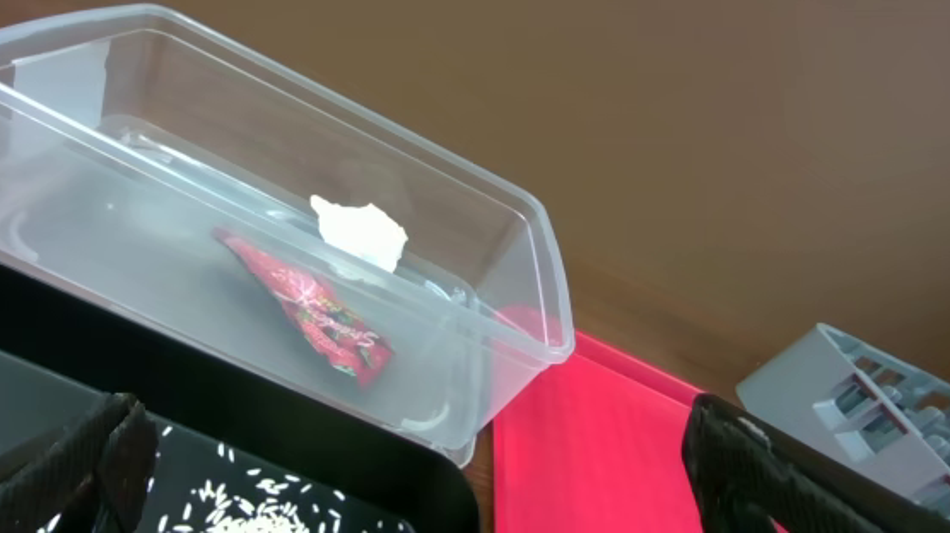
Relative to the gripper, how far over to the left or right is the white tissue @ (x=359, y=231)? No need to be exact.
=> 4 centimeters left.
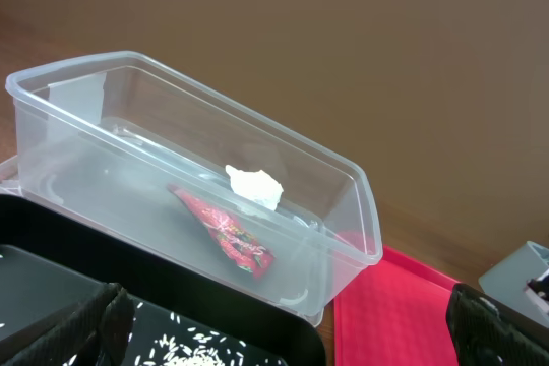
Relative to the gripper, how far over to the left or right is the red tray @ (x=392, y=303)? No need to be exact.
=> 12 centimeters right.
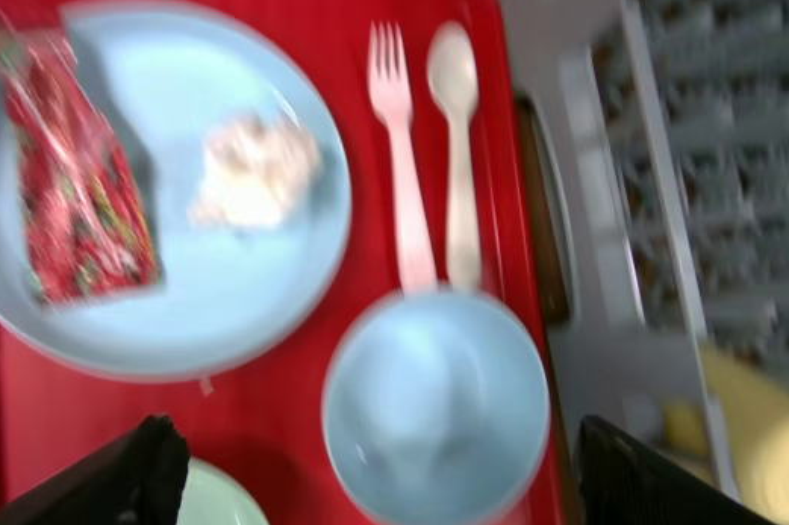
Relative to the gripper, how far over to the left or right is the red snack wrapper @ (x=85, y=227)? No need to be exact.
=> 14 centimeters left.
